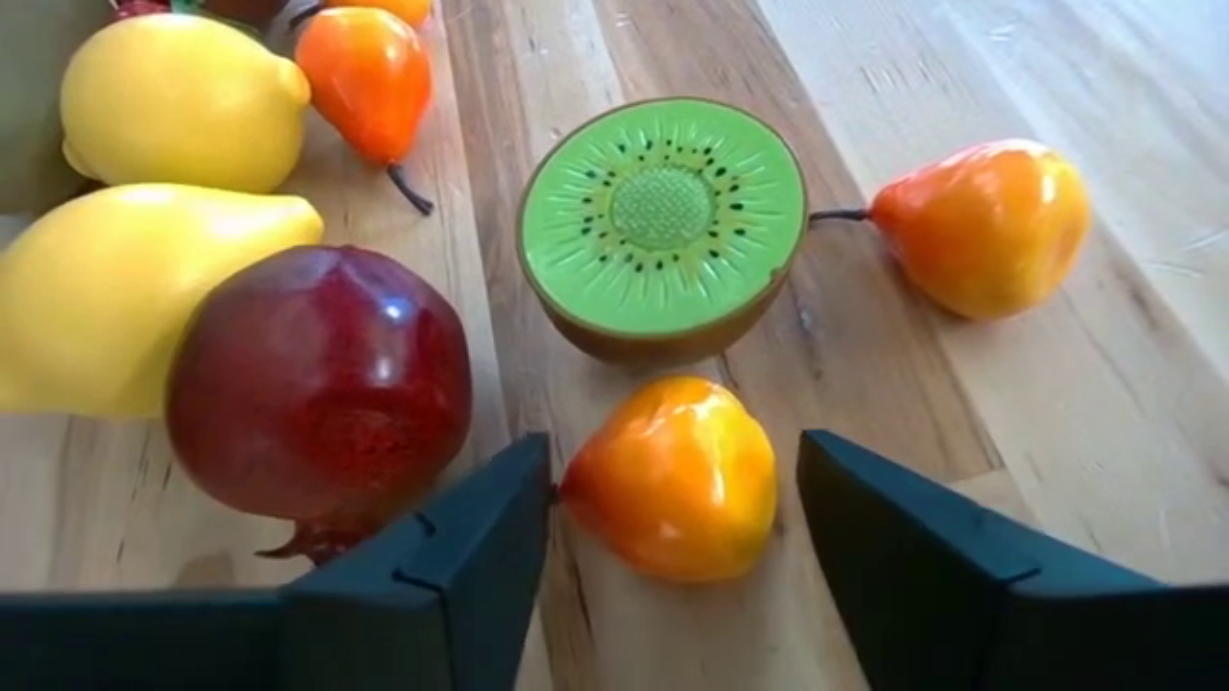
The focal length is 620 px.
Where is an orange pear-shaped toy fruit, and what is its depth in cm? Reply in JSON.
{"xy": [667, 488], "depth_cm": 9.0}
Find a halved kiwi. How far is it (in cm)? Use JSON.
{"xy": [663, 204], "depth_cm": 10.7}
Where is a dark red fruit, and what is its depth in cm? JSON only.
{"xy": [321, 386], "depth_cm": 8.8}
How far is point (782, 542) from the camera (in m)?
0.111
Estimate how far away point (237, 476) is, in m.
0.090
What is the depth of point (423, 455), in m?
0.098
